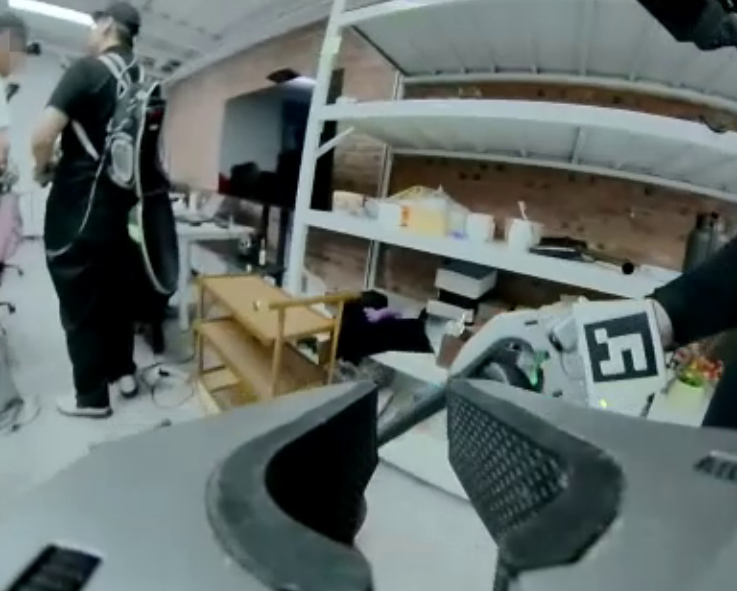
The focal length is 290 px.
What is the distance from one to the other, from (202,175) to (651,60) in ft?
12.727

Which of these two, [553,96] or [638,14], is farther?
[553,96]

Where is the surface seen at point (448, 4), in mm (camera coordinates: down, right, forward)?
(-993, 238, 674)

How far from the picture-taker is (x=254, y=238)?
5.919 feet

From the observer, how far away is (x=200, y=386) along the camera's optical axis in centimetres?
140.4

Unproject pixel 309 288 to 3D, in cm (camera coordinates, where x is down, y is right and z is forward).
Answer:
(-4.5, -43.7, 220.5)

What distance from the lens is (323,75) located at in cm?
99.8

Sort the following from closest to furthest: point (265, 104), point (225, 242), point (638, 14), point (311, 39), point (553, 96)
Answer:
point (638, 14)
point (553, 96)
point (265, 104)
point (311, 39)
point (225, 242)

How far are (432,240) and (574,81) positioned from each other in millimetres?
1101

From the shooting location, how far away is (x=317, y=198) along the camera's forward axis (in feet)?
4.341

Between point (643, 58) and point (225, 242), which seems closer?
point (643, 58)

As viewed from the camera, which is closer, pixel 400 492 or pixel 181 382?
pixel 400 492

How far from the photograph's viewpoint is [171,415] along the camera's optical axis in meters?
1.354

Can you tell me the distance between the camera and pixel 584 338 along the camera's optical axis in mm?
197

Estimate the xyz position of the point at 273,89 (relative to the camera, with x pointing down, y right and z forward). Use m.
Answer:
(-1.183, -0.610, 1.451)

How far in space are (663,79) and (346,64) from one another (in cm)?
194.7

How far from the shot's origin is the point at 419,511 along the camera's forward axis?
105.1 centimetres

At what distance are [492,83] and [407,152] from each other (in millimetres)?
603

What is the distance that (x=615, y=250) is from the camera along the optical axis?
103.3 centimetres

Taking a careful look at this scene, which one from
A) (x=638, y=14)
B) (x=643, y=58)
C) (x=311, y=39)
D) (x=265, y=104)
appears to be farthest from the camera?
(x=311, y=39)

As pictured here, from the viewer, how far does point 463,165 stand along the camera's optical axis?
1374mm

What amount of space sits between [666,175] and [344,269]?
1.882m
